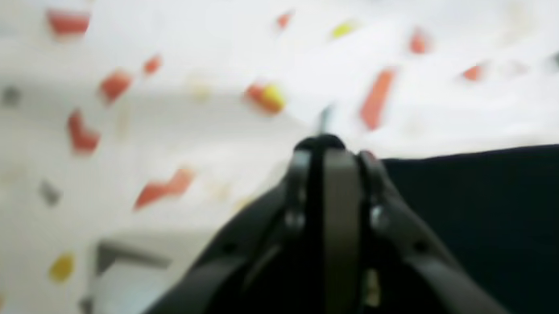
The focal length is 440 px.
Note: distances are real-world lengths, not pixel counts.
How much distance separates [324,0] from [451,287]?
0.356 feet

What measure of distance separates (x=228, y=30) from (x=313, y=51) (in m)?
0.030

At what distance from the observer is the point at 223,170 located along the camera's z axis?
14.7cm

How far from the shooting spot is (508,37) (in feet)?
0.451

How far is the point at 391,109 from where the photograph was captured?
14.0cm

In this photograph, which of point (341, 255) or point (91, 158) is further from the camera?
point (91, 158)

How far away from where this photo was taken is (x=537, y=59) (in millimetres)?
136

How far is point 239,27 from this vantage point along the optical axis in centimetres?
15.4

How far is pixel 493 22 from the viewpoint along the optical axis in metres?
0.139

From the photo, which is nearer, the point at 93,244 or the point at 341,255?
the point at 341,255

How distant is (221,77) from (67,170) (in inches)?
2.41

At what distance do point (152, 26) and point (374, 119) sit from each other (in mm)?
82

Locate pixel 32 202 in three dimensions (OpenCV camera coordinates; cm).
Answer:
(-8.3, 1.6, 15.8)

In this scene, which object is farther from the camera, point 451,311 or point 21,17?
point 21,17

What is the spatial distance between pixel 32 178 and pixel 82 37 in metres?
0.051

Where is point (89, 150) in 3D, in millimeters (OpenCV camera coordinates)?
(-63, -2, 157)

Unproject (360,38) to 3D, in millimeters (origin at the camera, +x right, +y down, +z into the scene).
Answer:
(27, -38, 146)

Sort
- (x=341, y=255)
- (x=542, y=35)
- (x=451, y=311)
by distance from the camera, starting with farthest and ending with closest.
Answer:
(x=542, y=35) > (x=341, y=255) > (x=451, y=311)

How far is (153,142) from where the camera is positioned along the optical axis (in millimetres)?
153

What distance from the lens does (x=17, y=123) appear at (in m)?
0.164

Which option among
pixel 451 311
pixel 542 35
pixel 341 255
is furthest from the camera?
pixel 542 35

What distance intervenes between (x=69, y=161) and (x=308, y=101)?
3.28 inches

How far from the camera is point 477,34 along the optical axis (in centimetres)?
13.9
